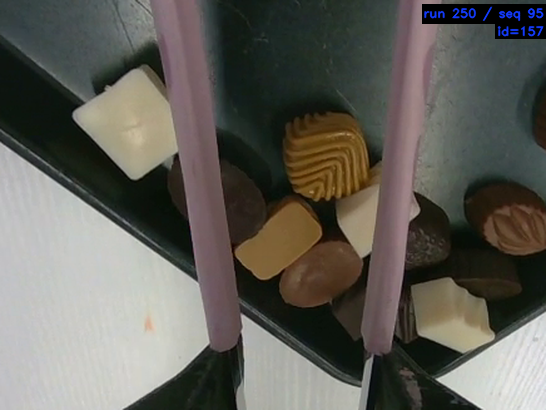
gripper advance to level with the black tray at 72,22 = 8.0 cm
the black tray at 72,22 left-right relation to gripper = left
